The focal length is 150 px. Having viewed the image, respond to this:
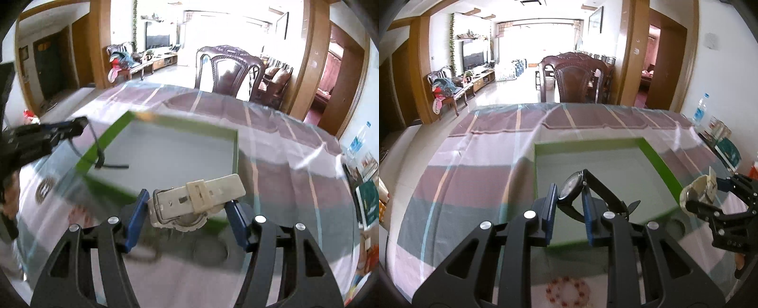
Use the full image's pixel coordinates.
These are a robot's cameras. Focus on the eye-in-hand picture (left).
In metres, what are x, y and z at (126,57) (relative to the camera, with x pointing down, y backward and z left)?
(-1.974, -2.310, 1.237)

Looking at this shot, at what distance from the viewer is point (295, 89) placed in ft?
4.758

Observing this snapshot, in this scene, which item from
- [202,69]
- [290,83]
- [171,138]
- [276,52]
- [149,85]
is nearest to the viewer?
[171,138]

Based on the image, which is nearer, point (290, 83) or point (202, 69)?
point (202, 69)

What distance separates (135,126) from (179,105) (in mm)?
204

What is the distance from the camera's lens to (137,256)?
0.178 meters

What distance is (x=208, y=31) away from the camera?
374.8cm

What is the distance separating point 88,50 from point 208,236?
12.520ft

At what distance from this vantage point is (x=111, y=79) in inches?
97.26

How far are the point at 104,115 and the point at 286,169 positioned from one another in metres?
0.599

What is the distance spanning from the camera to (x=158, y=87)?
2.048 feet

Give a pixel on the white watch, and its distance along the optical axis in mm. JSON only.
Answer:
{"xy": [197, 199], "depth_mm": 102}

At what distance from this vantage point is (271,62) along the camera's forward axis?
270.2cm

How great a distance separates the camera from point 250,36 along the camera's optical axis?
3.402 m

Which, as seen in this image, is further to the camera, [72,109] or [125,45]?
[125,45]

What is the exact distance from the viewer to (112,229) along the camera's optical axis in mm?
66

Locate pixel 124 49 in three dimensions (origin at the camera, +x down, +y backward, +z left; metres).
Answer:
(-2.456, -2.522, 1.473)

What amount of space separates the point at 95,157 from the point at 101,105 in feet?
1.201
